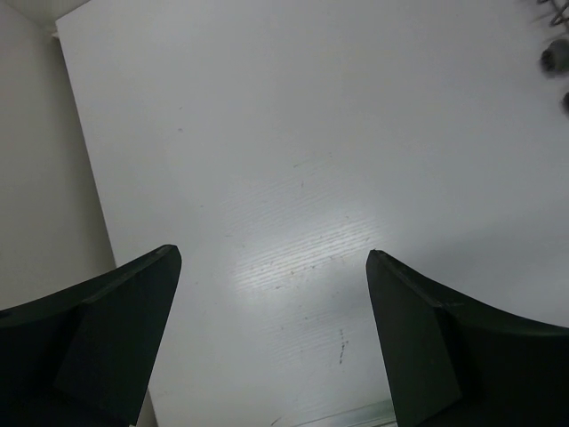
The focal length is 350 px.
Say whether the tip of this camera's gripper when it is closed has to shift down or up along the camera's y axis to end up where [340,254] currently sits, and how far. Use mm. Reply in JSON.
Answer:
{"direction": "down", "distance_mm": 29}

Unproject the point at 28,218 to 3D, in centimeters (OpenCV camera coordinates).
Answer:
(-30.6, 0.2, 41.2)

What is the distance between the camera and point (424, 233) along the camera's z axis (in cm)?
40.1

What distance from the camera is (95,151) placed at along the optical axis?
0.518 m

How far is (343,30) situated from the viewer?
45.0 centimetres

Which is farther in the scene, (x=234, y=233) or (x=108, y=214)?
(x=108, y=214)

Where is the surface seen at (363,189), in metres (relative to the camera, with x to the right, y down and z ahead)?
(0.095, -0.034, 0.423)

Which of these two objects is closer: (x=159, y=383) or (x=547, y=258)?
(x=547, y=258)

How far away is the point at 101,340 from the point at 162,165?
43.2 cm

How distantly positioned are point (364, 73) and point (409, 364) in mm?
411

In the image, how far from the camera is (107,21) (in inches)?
21.31

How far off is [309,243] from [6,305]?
1.077 feet

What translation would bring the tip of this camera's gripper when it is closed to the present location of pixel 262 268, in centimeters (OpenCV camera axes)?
(-2.1, 4.8, 29.2)

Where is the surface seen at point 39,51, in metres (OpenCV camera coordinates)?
(-0.387, -0.262, 0.546)

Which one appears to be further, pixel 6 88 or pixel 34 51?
pixel 34 51

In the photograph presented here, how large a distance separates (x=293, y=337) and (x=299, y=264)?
8.8cm

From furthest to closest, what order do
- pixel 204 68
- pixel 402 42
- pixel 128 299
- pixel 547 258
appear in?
pixel 204 68 > pixel 402 42 > pixel 547 258 > pixel 128 299

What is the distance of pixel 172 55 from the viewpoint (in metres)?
0.508

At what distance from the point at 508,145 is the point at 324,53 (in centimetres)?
24.7

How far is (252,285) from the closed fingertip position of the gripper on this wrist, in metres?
0.302

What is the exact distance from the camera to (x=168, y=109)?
0.499 meters

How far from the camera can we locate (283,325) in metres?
0.428

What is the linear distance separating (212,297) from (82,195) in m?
0.255

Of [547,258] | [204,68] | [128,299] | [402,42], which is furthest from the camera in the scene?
[204,68]

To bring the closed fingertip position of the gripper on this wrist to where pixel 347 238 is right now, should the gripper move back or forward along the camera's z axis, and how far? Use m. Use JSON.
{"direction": "forward", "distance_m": 0.272}

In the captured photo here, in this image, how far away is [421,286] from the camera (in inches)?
3.90

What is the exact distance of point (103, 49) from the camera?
0.537m
